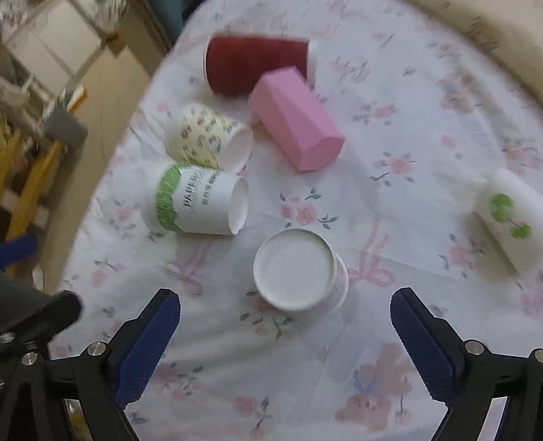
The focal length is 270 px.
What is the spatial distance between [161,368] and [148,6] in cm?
56.5

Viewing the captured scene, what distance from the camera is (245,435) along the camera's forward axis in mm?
179

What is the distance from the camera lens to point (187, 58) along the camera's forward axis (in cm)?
36.9

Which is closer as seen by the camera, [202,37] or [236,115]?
[236,115]

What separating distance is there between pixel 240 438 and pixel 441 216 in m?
0.265

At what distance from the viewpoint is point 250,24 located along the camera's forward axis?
14.84 inches

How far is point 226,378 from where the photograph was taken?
208 mm

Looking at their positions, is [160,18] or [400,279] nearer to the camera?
[400,279]

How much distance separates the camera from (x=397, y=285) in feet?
0.676

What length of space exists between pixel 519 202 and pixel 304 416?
0.244 m

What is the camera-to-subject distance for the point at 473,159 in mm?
223

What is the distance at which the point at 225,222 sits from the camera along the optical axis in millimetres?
217

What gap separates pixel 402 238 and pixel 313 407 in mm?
162

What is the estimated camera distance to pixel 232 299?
0.772 feet

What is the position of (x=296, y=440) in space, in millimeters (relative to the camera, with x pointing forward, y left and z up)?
(166, -17, -176)

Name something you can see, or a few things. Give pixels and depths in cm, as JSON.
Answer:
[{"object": "small floral cup", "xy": [199, 137], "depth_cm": 24.2}]

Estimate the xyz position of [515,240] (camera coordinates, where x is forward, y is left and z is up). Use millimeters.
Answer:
(152, -192, -17)

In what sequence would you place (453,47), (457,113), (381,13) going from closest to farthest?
1. (457,113)
2. (453,47)
3. (381,13)
